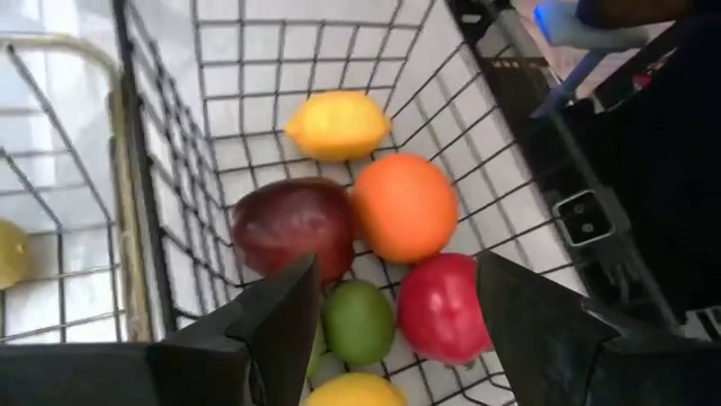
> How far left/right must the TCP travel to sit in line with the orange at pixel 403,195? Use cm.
1.4cm to the right
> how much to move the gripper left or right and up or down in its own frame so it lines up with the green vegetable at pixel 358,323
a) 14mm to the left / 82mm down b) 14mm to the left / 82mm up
a
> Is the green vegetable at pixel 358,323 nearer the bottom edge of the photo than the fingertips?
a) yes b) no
a
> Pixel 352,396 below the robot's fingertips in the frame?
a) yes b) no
a
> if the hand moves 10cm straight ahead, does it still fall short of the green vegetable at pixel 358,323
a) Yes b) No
b
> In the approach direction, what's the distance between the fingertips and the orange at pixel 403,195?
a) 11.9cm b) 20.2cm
a
